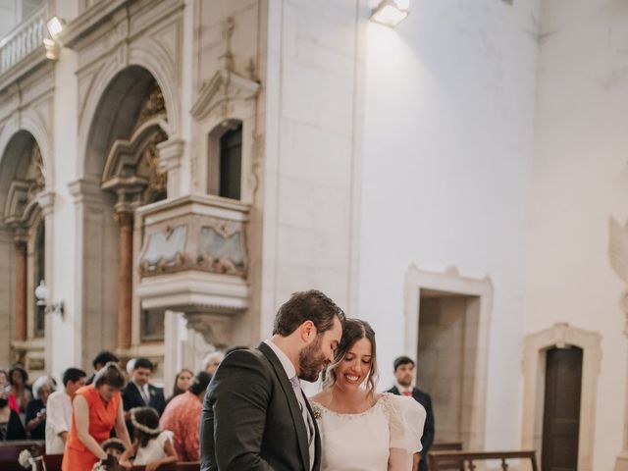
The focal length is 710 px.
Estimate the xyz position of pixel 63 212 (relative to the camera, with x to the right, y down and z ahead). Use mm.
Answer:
(-4091, -376, 11586)

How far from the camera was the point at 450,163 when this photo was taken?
8945 mm

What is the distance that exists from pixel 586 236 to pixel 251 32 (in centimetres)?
511

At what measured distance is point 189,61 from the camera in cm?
851

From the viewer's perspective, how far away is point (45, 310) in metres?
11.7

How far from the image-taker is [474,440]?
9102mm

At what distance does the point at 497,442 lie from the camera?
9375mm

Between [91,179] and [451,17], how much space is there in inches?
234

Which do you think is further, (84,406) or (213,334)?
(213,334)

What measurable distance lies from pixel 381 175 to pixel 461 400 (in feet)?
10.8

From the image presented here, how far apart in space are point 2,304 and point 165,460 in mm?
11551

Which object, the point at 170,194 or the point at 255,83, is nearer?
the point at 255,83

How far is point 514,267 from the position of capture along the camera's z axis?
32.1ft

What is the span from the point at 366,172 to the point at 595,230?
11.1 ft

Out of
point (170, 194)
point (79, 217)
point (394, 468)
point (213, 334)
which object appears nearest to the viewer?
point (394, 468)

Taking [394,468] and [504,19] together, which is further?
[504,19]

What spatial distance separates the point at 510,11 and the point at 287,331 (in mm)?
8975

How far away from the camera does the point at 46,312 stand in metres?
11.6

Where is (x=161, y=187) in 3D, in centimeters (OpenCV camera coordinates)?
(-233, -73, 1084)

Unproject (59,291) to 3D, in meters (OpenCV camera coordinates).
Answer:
(-4.11, 0.91, 11.46)

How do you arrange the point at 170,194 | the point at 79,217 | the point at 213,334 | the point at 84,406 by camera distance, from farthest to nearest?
the point at 79,217 > the point at 170,194 > the point at 213,334 > the point at 84,406

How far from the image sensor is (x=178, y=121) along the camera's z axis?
8562mm

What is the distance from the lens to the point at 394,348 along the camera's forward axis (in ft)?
26.5
